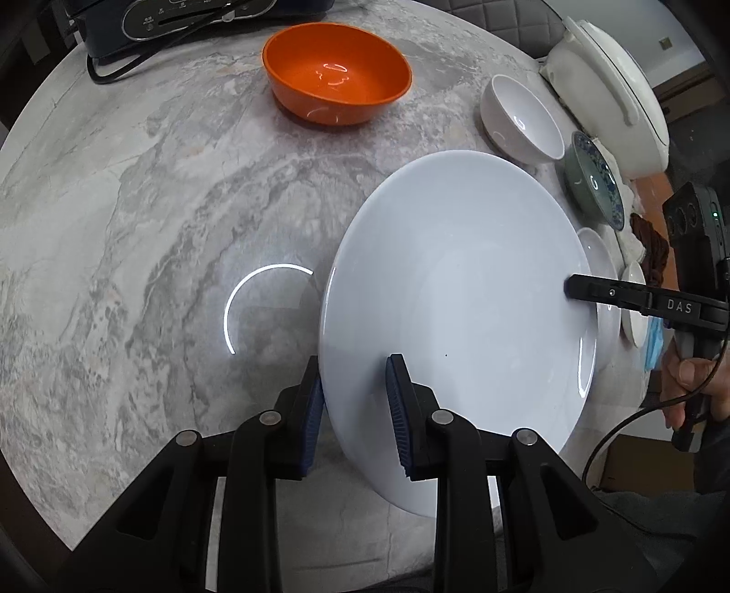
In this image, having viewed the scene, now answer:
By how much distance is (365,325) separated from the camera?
12.0cm

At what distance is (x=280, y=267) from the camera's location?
0.174m

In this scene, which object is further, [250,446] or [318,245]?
[318,245]

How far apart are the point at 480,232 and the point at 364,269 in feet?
0.262

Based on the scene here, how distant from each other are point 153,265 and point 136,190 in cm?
6.1

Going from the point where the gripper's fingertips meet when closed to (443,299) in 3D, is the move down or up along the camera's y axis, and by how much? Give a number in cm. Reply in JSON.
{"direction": "up", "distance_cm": 3.2}

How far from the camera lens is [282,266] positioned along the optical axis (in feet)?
0.572

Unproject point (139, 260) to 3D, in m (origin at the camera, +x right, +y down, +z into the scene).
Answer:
(-0.144, -0.022, 0.145)

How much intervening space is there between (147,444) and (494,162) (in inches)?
11.45

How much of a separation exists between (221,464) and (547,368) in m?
0.202

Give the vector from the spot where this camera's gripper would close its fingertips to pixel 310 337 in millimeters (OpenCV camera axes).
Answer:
(-29, -7, 45)

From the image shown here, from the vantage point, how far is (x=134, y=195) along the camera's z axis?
14.5 centimetres

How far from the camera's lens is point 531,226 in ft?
0.527

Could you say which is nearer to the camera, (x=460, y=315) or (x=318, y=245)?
(x=460, y=315)

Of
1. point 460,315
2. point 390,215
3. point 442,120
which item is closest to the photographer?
point 390,215

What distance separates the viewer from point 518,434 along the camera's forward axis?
0.212 ft

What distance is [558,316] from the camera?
0.558 ft

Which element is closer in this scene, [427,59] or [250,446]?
[250,446]

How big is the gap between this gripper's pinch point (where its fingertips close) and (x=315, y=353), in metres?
0.052

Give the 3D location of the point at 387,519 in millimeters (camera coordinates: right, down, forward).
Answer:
(24, 183, 174)

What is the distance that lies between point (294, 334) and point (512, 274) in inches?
5.65

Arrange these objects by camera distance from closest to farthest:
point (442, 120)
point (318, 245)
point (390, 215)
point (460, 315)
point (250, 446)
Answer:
point (250, 446), point (390, 215), point (460, 315), point (318, 245), point (442, 120)

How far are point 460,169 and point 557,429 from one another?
7.63 inches

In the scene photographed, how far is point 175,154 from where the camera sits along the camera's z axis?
157 millimetres

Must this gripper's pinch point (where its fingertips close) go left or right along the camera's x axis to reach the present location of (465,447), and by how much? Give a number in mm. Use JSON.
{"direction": "right", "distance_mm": 28}

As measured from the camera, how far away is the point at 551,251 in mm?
167

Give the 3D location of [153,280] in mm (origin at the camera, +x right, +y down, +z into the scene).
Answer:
(-131, -9, 148)
